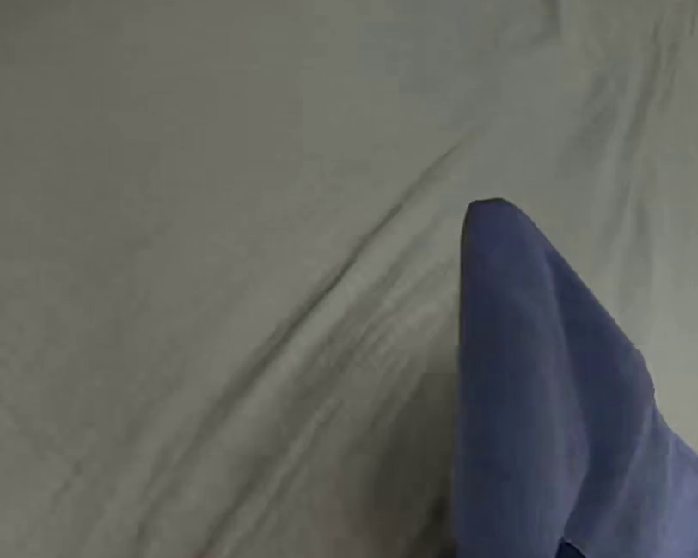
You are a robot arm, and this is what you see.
Along the camera's viewing axis, the spot at pixel (x=354, y=421) is 169 millimetres out.
The spot at pixel (x=379, y=325) and the spot at pixel (x=359, y=463) sit about 51 millimetres from each other.
Straight-line distance, the spot at pixel (x=194, y=235) to the spot at pixel (x=233, y=410): 59 millimetres.
The Euclidean distance from the spot at pixel (x=296, y=242) to the spot at pixel (x=354, y=421) measures 67 millimetres.
The spot at pixel (x=233, y=410) sits 154 millimetres from the camera.
The distance from the camera to the spot at pixel (x=194, y=235) is 165 millimetres.
